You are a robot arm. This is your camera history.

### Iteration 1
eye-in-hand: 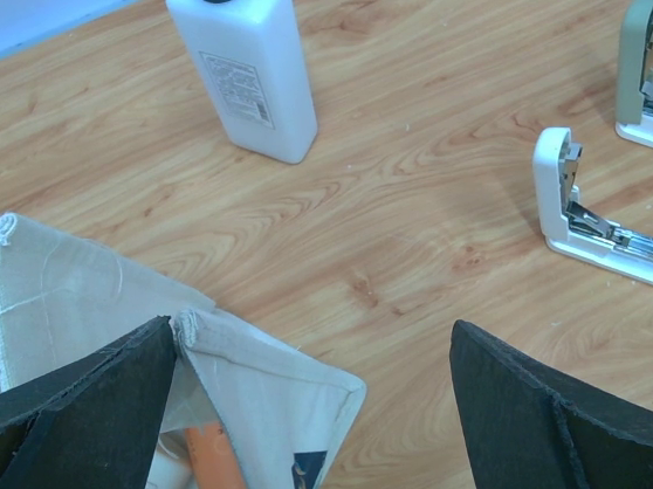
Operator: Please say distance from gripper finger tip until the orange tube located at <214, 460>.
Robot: Estimated at 217 mm.

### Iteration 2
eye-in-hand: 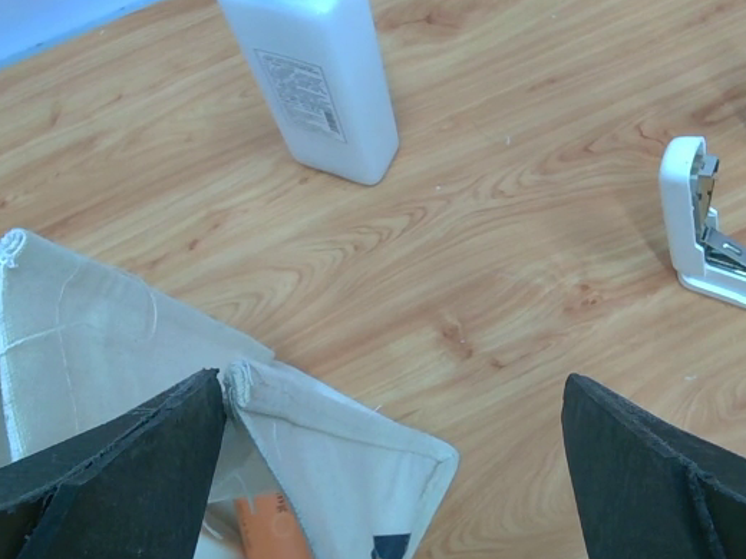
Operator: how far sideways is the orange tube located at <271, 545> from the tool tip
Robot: Just about 65 mm to the left.
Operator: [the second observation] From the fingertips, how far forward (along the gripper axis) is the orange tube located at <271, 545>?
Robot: The orange tube located at <271, 545> is 30 mm ahead.
